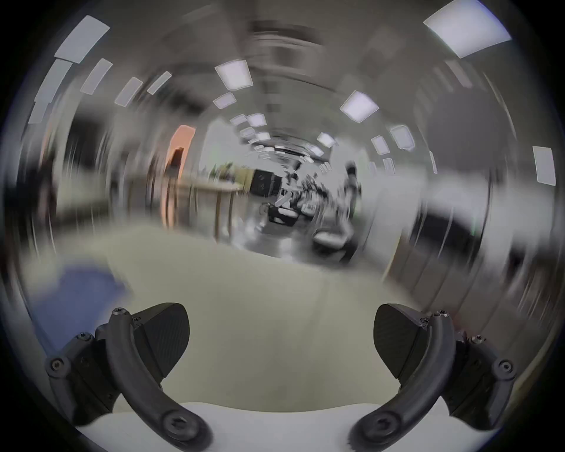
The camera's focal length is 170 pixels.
From this vantage point, how far off is the point at [203, 306]?
Answer:
approximately 537 millimeters
does the point at [254, 359] exceed 200 millimeters in distance from the camera
Answer:
yes
From the camera's point of view, how much farther is the point at [198, 114] than the point at [379, 227]?
Answer:
approximately 2938 millimeters
What distance is the point at [239, 253] from the camera at?
Answer:
approximately 1029 millimeters
the point at [288, 306] vs the point at [380, 179], which is further away
Answer:
the point at [380, 179]
